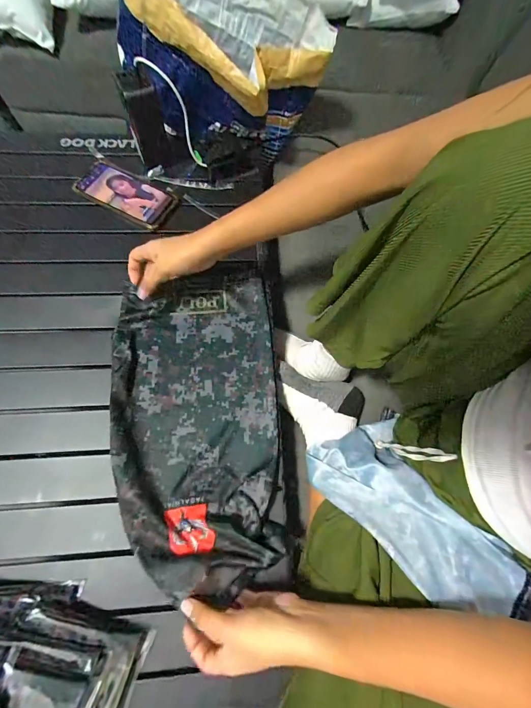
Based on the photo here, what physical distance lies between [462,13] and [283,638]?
54.69 inches

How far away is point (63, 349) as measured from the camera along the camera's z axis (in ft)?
1.514

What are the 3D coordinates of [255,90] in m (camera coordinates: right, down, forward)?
(-0.016, -0.406, 0.493)

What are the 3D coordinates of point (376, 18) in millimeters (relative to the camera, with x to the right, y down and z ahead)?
(293, -884, 844)

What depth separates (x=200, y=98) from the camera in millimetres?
567

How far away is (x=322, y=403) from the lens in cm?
49.6

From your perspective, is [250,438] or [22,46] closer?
[250,438]

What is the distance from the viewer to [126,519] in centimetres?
37.0

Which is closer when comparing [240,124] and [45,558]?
[45,558]

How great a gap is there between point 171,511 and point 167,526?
1.7 centimetres

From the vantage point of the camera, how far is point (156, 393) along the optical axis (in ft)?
1.472

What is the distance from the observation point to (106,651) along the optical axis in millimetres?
330

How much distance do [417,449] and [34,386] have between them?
51.3 cm

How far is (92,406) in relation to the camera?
1.443 ft

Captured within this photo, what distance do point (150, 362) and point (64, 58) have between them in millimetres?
831

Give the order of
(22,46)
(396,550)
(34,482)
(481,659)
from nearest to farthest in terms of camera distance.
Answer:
(481,659) < (396,550) < (34,482) < (22,46)

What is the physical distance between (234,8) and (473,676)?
0.954 meters

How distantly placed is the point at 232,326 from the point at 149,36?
1.526 ft

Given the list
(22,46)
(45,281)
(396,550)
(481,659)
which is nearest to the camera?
(481,659)

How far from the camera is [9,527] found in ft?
1.255

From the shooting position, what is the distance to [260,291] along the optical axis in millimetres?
509

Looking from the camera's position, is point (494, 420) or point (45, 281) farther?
point (45, 281)

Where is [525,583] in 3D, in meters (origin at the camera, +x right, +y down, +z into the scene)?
(0.283, 0.249, 0.348)
